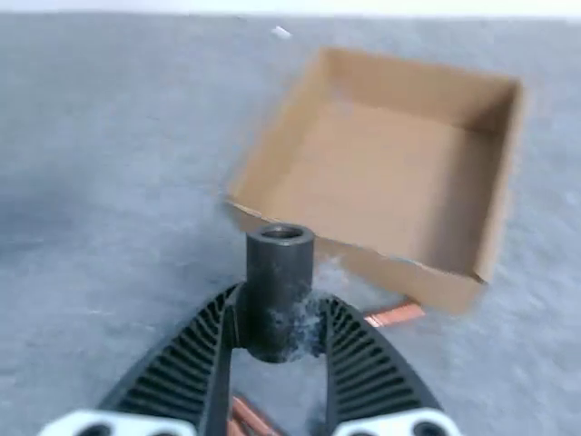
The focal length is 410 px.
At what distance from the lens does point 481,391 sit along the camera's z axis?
221 mm

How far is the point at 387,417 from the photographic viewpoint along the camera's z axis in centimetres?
7.9

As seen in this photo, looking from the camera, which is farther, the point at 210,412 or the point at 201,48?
the point at 201,48

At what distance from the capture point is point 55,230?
323 millimetres

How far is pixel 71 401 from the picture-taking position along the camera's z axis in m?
0.249

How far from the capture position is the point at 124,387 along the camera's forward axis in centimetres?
8.2

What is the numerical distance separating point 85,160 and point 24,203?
59 mm

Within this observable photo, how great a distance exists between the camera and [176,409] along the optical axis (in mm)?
81

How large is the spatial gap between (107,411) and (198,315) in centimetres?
3.4

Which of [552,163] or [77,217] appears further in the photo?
[77,217]

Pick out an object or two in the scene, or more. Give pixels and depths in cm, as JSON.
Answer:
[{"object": "sleeve", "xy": [280, 273], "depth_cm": 10.6}]

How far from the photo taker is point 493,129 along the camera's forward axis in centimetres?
31.2

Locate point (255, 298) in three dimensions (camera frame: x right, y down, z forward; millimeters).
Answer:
(-12, 22, 110)

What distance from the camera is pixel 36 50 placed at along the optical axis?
469 millimetres

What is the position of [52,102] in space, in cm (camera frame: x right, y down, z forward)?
(-24.9, -11.7, 41.2)

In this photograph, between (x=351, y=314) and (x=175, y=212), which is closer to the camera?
(x=351, y=314)

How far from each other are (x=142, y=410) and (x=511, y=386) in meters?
0.209

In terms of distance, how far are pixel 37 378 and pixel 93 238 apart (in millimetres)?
102
